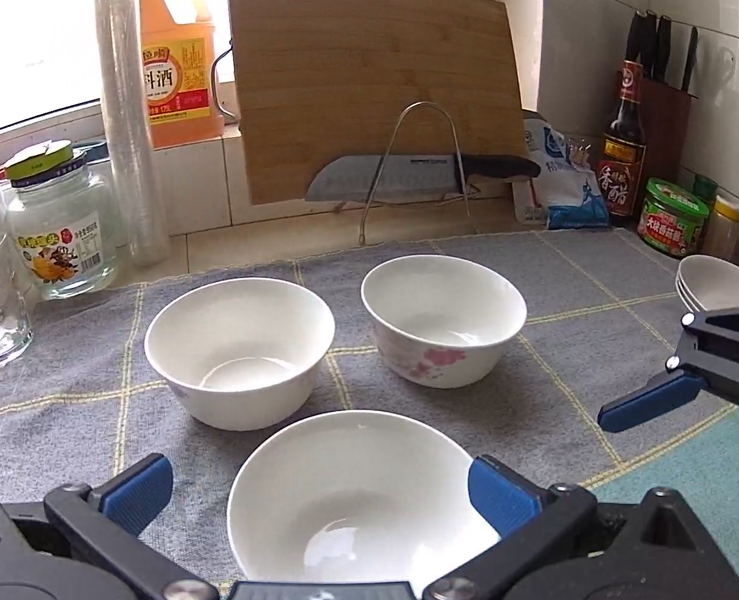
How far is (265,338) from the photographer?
0.30m

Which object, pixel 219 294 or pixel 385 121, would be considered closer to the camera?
pixel 219 294

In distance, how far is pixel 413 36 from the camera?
1.512 feet

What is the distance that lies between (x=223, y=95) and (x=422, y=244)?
0.28 meters

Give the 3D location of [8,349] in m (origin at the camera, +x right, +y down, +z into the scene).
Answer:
(-0.307, 0.034, 0.298)

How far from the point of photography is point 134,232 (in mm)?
423

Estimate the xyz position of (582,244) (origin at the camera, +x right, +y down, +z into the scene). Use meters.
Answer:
(0.269, -0.075, 0.529)

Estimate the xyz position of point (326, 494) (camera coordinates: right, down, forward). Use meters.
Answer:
(-0.020, 0.093, 0.205)

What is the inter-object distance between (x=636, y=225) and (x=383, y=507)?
0.61 metres

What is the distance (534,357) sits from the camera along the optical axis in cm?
33.6

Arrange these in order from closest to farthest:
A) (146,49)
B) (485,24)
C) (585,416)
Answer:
(585,416), (146,49), (485,24)

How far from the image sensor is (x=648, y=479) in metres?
0.24

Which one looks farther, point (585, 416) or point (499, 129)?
point (499, 129)

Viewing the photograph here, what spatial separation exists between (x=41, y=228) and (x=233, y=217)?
0.770 feet

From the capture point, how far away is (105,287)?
0.41 m

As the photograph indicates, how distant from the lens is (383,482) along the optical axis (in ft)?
0.69

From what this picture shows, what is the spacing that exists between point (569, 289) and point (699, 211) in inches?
11.44

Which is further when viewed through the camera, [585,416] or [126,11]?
[126,11]

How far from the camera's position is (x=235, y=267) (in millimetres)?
418

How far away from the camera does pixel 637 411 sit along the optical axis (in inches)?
7.31

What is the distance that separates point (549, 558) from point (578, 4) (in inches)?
28.81

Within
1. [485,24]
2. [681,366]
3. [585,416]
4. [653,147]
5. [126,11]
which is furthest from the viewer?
[653,147]

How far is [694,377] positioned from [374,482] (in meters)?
0.17
